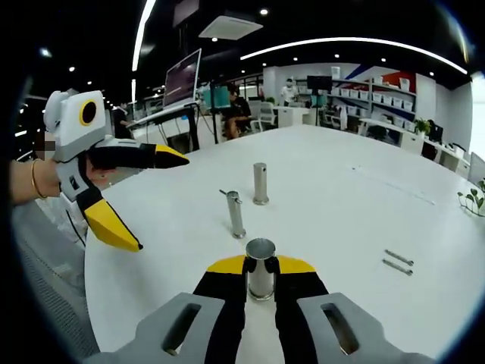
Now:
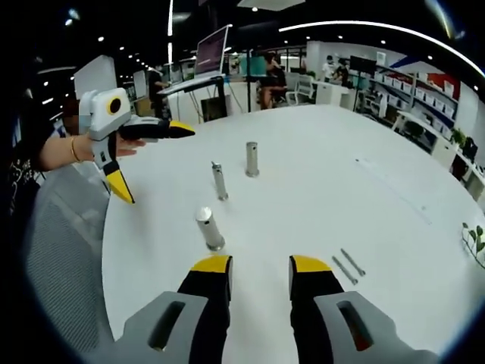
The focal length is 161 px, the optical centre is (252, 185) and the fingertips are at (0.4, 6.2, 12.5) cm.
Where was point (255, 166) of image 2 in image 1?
[264, 192]
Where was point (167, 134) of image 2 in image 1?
[152, 163]
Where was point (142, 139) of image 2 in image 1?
[118, 168]
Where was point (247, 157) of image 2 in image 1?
[255, 182]
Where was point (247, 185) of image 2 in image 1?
[261, 214]
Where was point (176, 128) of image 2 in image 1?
[164, 154]
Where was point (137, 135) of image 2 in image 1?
[112, 163]
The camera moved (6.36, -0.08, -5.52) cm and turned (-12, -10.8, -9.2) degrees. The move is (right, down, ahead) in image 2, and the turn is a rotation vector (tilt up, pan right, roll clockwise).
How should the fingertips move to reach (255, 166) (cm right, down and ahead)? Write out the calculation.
Match in image 1: (264, 192)
Lens distortion: small
Without the rotation = (264, 192) rotated by (12, 10.8, 9.2) degrees = (297, 162)
Disparity in x = 297 - 255 = 42 px
Pixels from centre = 297 - 252 = 45 px
Depth = (focal length × move right - pixels from centre × move ahead) / disparity = (161 × 6.36 - 45 × (-5.52)) / 42 = (1023.96 - (-248.4)) / 42 = 1272.36 / 42 = 30.3 cm
Right of the camera ≈ 0.4 cm
Down from the camera ≈ -3.5 cm
Offset = (right, down, depth) - fingertips = (0.4, -3.5, 30.3) - (0.4, 6.2, 12.5) = (0.0, -9.7, 17.8) cm
Between the fingers? no
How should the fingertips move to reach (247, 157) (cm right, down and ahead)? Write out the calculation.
Match in image 1: (255, 182)
Lens distortion: small
Without the rotation = (255, 182) rotated by (12, 10.8, 9.2) degrees = (290, 150)
Disparity in x = 290 - 247 = 43 px
Pixels from centre = 290 - 252 = 38 px
Depth = (focal length × move right - pixels from centre × move ahead) / disparity = (161 × 6.36 - 38 × (-5.52)) / 43 = (1023.96 - (-209.76)) / 43 = 1233.72 / 43 = 28.7 cm
Right of the camera = (x - centre x) × depth / focal length = (247 - 252) × 28.7 / 161 = -0.9 cm
Down from the camera = (y - centre y) × depth / focal length = (157 - 185) × 28.7 / 161 = -5.0 cm
Offset = (right, down, depth) - fingertips = (-0.9, -5.0, 28.7) - (0.4, 6.2, 12.5) = (-1.3, -11.2, 16.2) cm
Between the fingers? no
